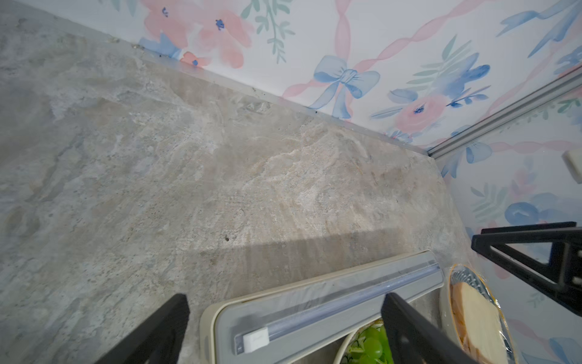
If the gripper had to move its fingertip point to the grey lid, what x, y, z displacement in inches along the camera axes (x right, y up, z forward) would that be?
(0.5, -1.9, 3.5)
Using the camera's axis convention (x right, y up, z forward), give the vector in inches that goes from the gripper's fingertips to the white slider.
(-0.9, -2.3, 2.2)
